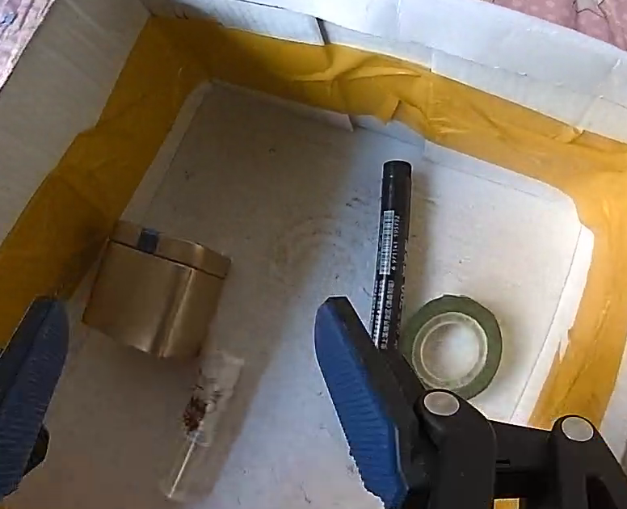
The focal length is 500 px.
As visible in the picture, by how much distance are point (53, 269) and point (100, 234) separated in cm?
3.2

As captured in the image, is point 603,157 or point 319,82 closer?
point 603,157

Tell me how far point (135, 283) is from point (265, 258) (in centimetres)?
6.6

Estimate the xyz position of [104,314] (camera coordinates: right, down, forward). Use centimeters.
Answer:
(-9.0, 2.8, 20.5)

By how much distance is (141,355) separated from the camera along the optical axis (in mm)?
245

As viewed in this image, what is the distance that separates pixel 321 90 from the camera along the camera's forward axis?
0.210m

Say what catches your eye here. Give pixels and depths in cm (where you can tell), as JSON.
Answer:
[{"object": "white cardboard box", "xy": [474, 17], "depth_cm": 12.0}, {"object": "small clear bottle", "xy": [204, 425]}, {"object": "green tape roll", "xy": [454, 344], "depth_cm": 21.5}, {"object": "gold tin", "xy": [159, 300], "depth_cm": 20.1}, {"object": "black marker", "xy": [393, 255], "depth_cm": 21.8}]

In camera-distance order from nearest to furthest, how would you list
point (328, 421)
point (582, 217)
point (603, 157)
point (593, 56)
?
point (593, 56) → point (603, 157) → point (582, 217) → point (328, 421)

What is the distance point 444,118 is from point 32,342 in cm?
16.3

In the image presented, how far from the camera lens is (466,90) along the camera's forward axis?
0.524 feet

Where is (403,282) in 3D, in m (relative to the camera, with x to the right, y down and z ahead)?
(0.040, 0.013, 0.220)

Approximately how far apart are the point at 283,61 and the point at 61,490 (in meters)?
0.259

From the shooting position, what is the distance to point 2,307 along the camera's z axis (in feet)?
0.613

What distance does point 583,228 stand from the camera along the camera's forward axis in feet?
0.684

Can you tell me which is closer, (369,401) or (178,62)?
(369,401)

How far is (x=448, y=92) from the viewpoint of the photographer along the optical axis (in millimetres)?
166

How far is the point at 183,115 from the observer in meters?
0.255

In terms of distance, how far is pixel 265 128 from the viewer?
0.252m
